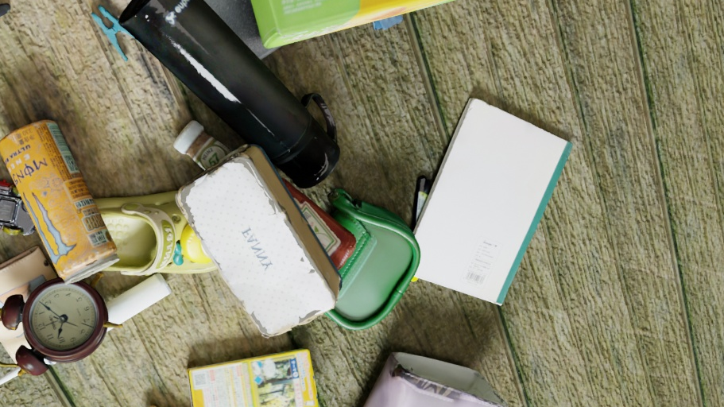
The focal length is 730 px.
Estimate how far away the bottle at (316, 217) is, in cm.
72.6
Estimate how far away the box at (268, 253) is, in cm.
67.7
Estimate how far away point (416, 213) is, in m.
0.824
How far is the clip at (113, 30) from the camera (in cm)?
68.7
